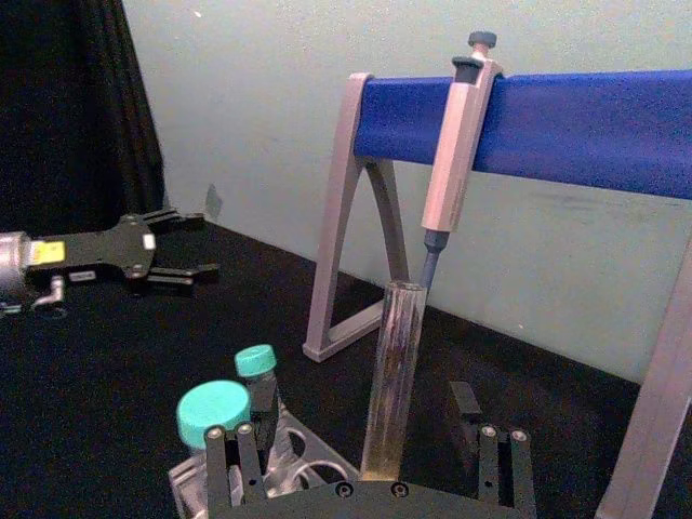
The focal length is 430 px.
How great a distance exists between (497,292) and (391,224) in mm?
141

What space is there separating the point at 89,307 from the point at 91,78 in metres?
0.581

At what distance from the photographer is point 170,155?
930 millimetres

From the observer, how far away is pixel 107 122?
90.1 cm

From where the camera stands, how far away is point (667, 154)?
233mm

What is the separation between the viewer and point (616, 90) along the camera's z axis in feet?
0.814

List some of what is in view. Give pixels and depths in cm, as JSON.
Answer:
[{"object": "tube", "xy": [391, 373], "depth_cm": 18.4}]

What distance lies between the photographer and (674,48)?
1.027 ft

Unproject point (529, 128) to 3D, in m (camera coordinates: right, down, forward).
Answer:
(0.125, -0.088, 0.284)

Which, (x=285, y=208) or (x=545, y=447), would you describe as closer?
(x=545, y=447)

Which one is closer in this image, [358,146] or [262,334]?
[358,146]

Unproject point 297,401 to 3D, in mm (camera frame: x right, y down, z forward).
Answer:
(-41, 128, 385)

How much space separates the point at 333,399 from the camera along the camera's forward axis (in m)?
0.387

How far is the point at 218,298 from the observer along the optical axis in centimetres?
57.0

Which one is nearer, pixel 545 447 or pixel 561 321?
pixel 545 447

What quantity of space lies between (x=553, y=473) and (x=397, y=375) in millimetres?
210

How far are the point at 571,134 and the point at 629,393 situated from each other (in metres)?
0.258

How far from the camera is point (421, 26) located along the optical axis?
1.456 feet
